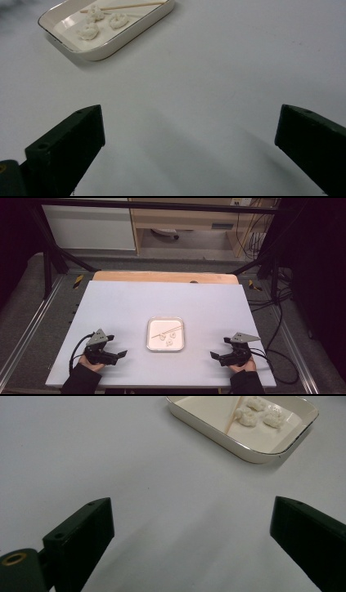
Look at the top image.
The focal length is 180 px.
- Does the spot at 199,113 lie farther from the camera than the tray at 135,34? True or false?
= false
- What is the Euclidean distance between the tray at 135,34 and the white lumps at 88,33? In centimeters, please. Number only.
= 6
- Report the depth value at the white lumps at 88,33. In centimeters, please. Number only.
= 21
- Can you tell how far the spot at 127,47 is from the camera? In centimeters, please. Number only.
= 19
- how far the spot at 212,65 from the spot at 278,56
In centimeters, please. Number only.
= 6
- What depth would a depth sensor at the camera report for the spot at 254,79? In centimeters, please. Number only.
= 14
- quick check: the spot at 256,95 or the spot at 196,42 closer to cam?
= spot at 256,95
- How far are the spot at 127,47 and the spot at 196,42 from each other? In centimeters, please. Number only.
= 7
